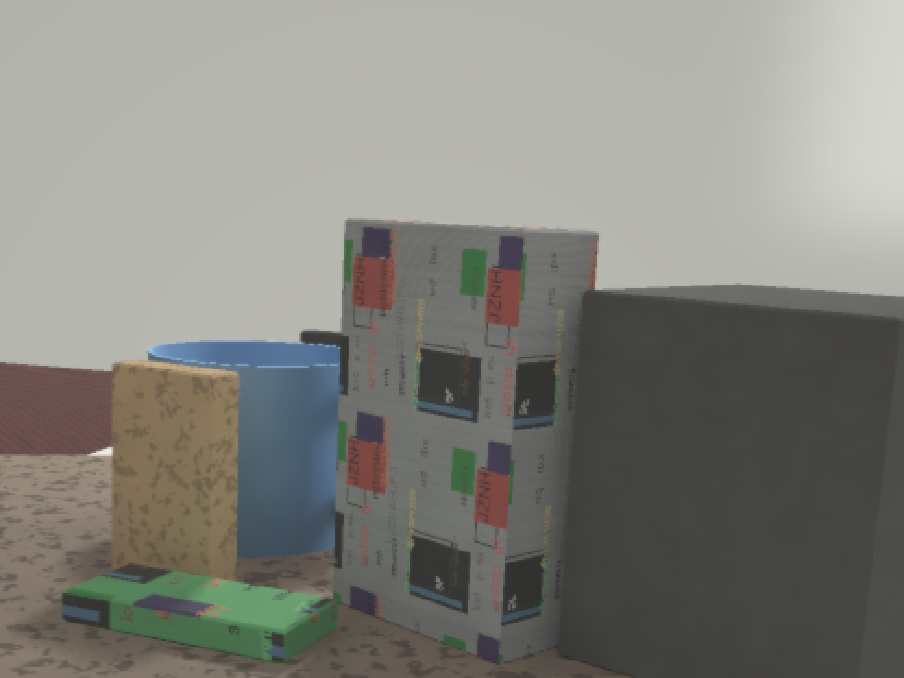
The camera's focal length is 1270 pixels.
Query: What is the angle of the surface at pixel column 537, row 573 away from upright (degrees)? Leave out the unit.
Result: 0
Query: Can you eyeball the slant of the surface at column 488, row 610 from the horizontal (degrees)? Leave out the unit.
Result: 90
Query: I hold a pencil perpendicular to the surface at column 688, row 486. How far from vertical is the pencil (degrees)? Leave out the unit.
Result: 90
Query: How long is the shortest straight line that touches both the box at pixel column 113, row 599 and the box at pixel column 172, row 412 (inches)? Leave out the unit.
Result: 0.2
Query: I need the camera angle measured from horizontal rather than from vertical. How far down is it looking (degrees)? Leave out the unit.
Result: 6
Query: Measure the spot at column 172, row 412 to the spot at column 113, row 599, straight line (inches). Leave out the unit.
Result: 2.3
